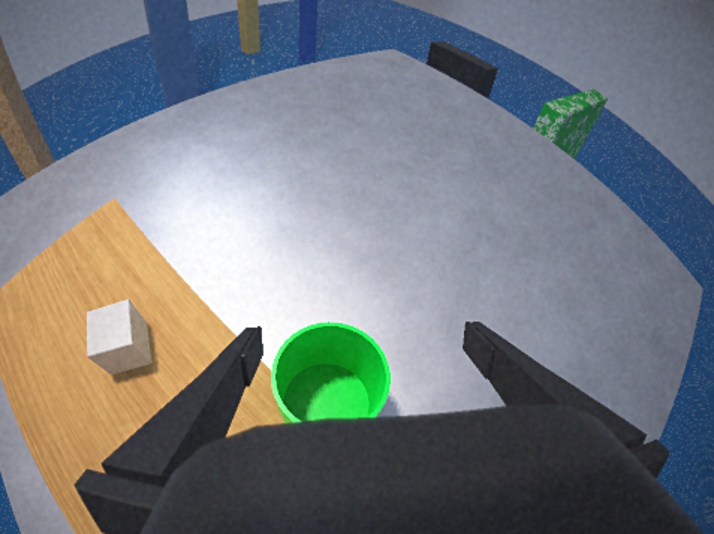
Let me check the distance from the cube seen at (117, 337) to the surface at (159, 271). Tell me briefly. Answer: They're about 10.8cm apart.
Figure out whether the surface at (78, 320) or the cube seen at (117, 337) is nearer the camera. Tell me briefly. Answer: That's the cube seen at (117, 337).
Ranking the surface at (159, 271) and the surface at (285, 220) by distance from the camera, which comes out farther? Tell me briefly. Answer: Probably the surface at (285, 220).
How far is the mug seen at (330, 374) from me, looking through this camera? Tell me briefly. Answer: That's 29.2cm.
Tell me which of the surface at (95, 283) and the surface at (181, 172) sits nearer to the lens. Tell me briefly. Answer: The surface at (95, 283).
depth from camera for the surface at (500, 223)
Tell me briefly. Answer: Around 43.8cm.
